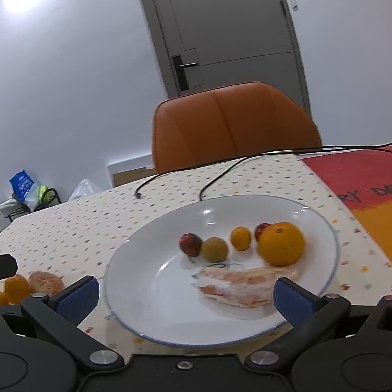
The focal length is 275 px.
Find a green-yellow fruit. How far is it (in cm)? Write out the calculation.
Location: (214, 250)
Edges: (201, 250), (228, 250)
Apparent span = 228 - 201 = 27 px
True span ≈ 2.7 cm
Depth = focal length · true span / apparent span = 275 · 2.7 / 27 = 27.5 cm
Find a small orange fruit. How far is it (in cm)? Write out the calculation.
Location: (240, 238)
Edges: (241, 226), (241, 251)
Apparent span = 251 - 226 = 25 px
True span ≈ 2.6 cm
Depth = focal length · true span / apparent span = 275 · 2.6 / 25 = 28.6 cm
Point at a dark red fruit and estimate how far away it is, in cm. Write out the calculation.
Location: (190, 245)
Edges: (178, 242), (200, 247)
Apparent span = √((200 - 178)² + (247 - 242)²) = 23 px
True span ≈ 2.4 cm
Depth = focal length · true span / apparent span = 275 · 2.4 / 23 = 28.7 cm
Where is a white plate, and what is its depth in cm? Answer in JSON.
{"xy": [155, 312], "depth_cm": 22.6}
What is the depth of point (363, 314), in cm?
7.3
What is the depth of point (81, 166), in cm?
185.6
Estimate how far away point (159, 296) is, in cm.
24.8
